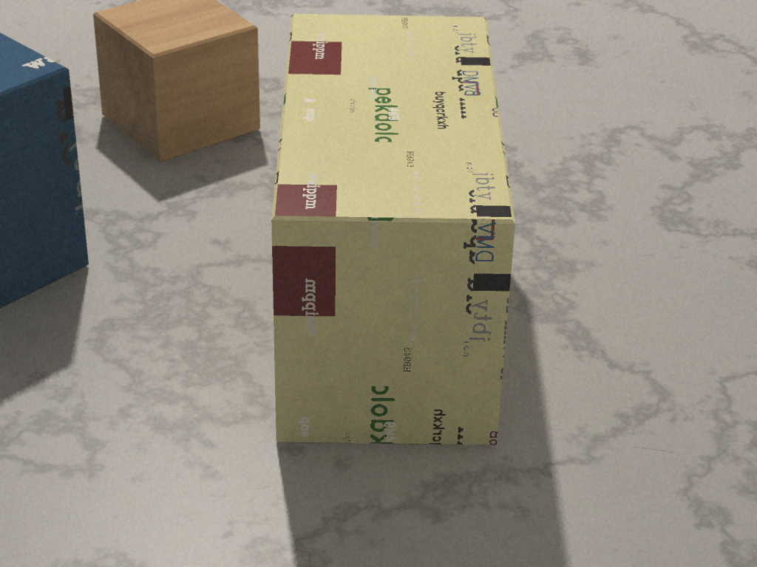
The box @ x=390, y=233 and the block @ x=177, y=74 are 17.4 cm apart.
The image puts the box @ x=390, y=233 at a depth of 38.9 cm.
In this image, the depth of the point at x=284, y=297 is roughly 39.9 cm.
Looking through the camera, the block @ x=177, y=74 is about 53.6 cm away.
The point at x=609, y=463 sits 42.4 cm from the camera.
